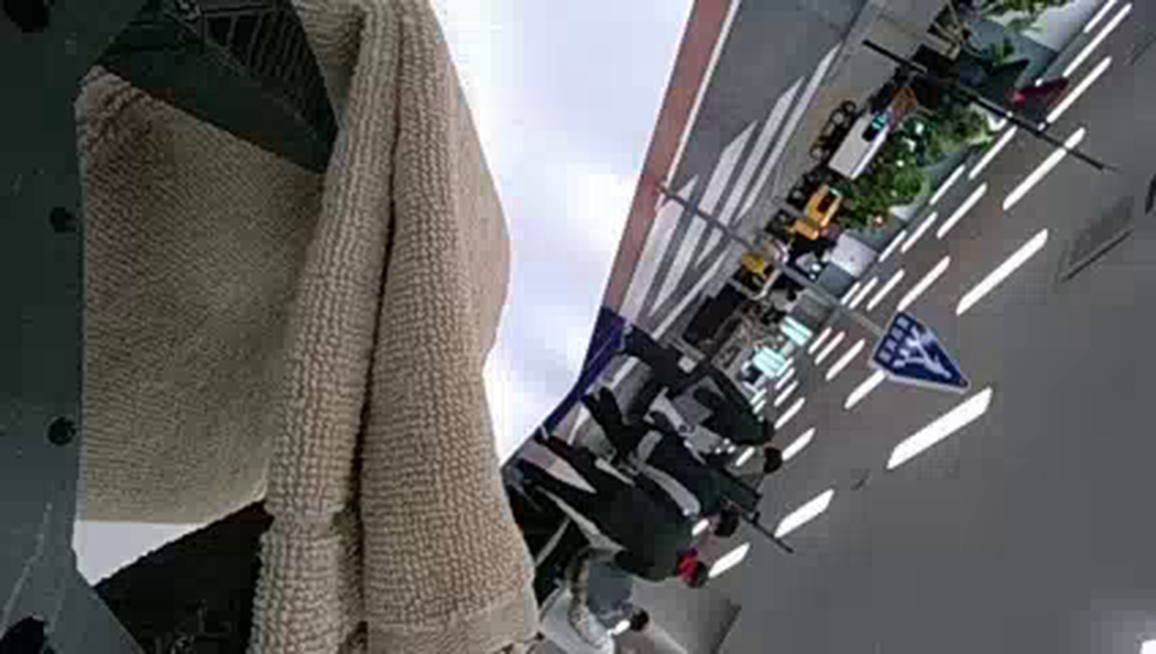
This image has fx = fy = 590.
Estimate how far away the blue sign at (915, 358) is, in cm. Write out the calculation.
True span: about 44.4 cm
Edge pixels: (885, 333), (954, 390)
Apparent span = sqrt((954 - 885)^2 + (390 - 333)^2) = 89 px
Distance from the camera = focal length * true span / apparent span = 590 * 44.4 / 89 = 294.3 cm
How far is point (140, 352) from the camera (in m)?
0.21
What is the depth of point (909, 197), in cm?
697.4
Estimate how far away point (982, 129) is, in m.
6.54
